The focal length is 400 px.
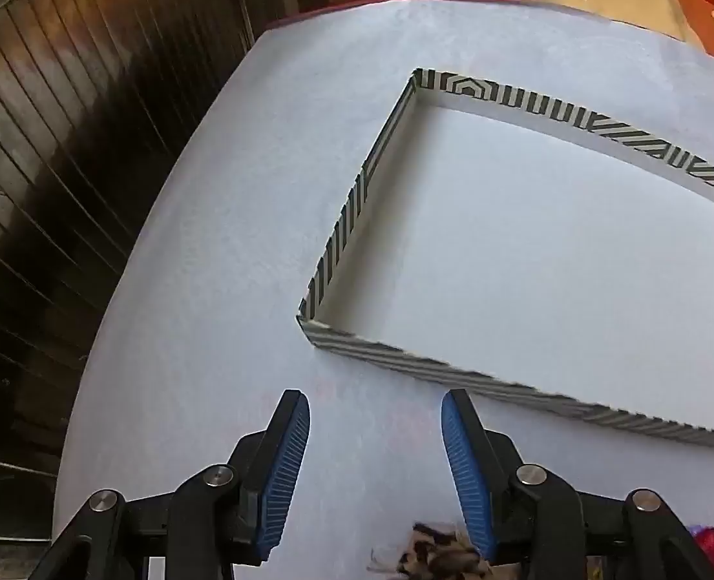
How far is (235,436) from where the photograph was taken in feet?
0.628

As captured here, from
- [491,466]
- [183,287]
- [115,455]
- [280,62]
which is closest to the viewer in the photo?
[491,466]

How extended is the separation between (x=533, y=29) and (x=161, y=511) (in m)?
0.432

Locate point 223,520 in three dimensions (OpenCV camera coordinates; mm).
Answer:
(-27, 45, 66)

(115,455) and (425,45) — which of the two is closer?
(115,455)

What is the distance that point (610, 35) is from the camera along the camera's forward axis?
0.925 ft

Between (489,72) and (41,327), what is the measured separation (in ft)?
1.490

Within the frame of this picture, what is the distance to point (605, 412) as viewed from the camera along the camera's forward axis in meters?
0.154

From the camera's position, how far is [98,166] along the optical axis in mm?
314

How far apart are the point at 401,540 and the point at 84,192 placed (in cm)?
37.7

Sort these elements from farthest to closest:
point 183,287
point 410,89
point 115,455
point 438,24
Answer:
1. point 438,24
2. point 410,89
3. point 183,287
4. point 115,455

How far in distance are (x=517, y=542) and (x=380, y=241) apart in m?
0.197

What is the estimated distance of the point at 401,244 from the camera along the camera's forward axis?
23.9cm

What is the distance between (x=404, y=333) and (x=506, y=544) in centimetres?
15.3

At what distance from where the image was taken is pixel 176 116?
0.411 meters

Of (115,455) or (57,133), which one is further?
(57,133)

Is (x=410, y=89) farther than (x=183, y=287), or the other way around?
(x=410, y=89)

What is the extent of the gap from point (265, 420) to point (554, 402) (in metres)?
0.144

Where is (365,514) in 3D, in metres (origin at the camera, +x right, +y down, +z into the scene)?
(0.003, 0.108, 0.170)

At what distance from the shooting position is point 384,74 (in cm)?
31.3

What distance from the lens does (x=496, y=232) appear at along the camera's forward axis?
9.41 inches

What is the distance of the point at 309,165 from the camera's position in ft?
0.906

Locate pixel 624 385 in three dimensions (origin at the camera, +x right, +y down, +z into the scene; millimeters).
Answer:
(153, 54, 186)
